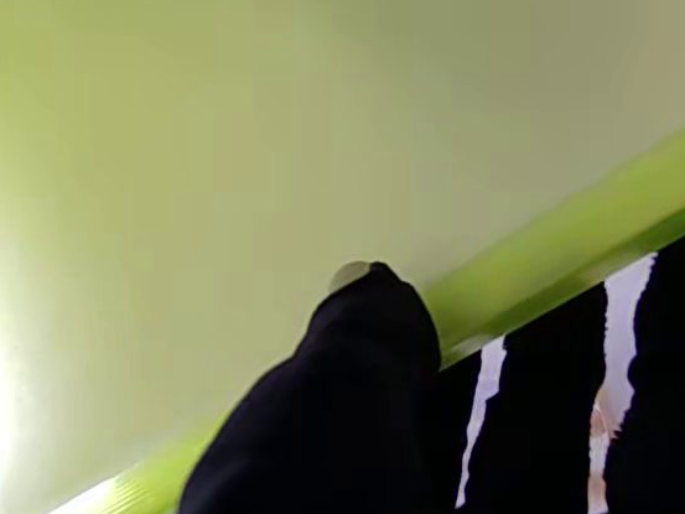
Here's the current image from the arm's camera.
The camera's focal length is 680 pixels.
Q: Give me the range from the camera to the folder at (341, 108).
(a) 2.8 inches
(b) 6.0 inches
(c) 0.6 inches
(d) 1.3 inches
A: (b)
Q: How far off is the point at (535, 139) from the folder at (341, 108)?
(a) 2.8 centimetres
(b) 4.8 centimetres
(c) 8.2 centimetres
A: (b)
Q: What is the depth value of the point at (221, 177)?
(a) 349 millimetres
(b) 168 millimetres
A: (b)
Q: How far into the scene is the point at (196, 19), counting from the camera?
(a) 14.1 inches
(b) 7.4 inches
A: (b)
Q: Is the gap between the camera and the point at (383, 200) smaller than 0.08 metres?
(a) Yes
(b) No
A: (b)
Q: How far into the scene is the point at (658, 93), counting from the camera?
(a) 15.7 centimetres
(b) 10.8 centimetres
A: (b)
